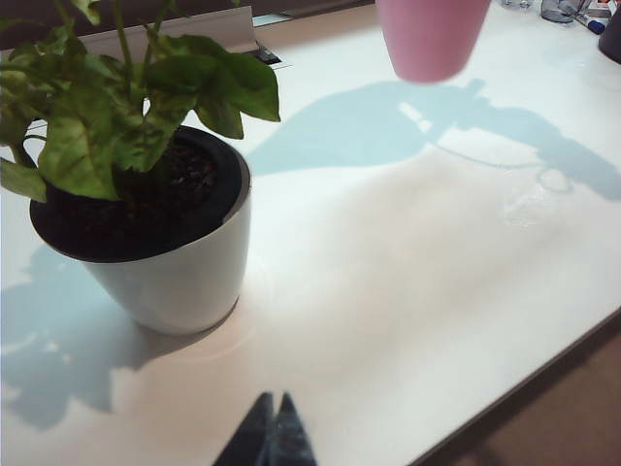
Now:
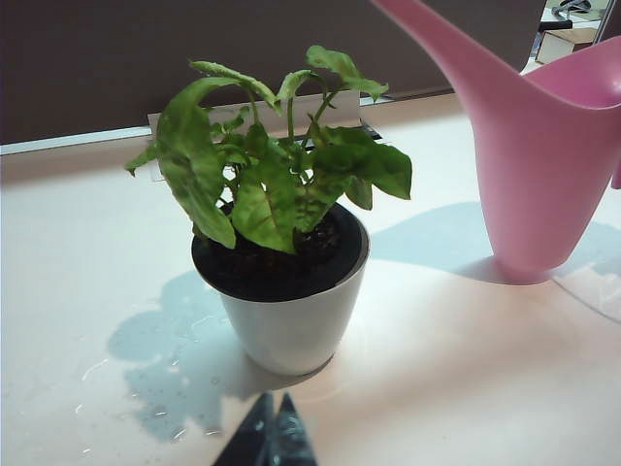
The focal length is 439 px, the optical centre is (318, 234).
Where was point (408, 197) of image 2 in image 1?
[276, 118]
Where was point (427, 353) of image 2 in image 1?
[337, 288]
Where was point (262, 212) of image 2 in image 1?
[77, 150]
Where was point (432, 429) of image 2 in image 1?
[344, 365]
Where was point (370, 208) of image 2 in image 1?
[241, 136]
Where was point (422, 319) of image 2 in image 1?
[331, 253]
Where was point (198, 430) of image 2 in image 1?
[88, 412]
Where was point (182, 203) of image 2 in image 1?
out of view
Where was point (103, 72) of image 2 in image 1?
out of view
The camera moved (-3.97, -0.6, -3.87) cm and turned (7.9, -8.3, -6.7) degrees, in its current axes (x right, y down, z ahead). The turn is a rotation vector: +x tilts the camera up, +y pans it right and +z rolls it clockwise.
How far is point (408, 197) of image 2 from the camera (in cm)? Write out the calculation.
Match in image 1: (276, 118)
Lens distortion: small
Corrected for the turn = (276, 118) rotated by (-7.9, 8.3, 6.7) degrees = (350, 181)
Shift in x = 350 - 408 = -58 px
Pixels from centre = 350 - 318 = 32 px
Depth = (focal length · move right - pixels from centre · move ahead) / shift = (439 · (-3.97) - 32 · (-3.87)) / (-58) = (-1742.83 - (-123.84)) / (-58) = -1618.99 / (-58) = 27.9 cm
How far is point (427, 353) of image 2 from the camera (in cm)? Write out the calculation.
Match in image 1: (337, 288)
Lens distortion: small
Corrected for the turn = (337, 288) rotated by (-7.9, 8.3, 6.7) degrees = (393, 358)
Shift in x = 393 - 427 = -34 px
Pixels from centre = 393 - 318 = 75 px
Depth = (focal length · move right - pixels from centre · move ahead) / shift = (439 · (-3.97) - 75 · (-3.87)) / (-34) = (-1742.83 - (-290.25)) / (-34) = -1452.58 / (-34) = 42.7 cm
